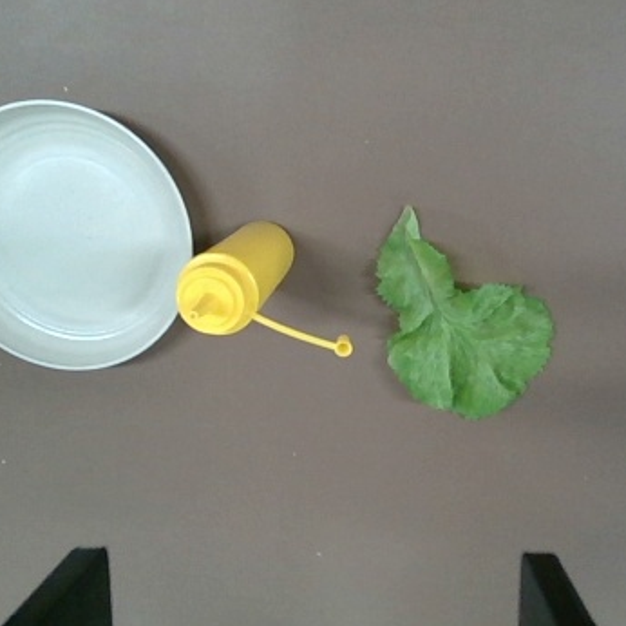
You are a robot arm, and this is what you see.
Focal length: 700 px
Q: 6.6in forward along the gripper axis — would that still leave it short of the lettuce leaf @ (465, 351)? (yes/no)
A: Yes
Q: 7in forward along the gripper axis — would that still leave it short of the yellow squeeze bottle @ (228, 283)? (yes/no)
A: Yes
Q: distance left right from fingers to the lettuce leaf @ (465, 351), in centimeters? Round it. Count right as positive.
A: 9
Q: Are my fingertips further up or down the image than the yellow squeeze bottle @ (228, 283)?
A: Down
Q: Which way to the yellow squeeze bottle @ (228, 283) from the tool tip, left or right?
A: left
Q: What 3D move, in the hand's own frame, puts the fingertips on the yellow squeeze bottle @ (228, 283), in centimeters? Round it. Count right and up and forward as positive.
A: (-6, 5, 23)
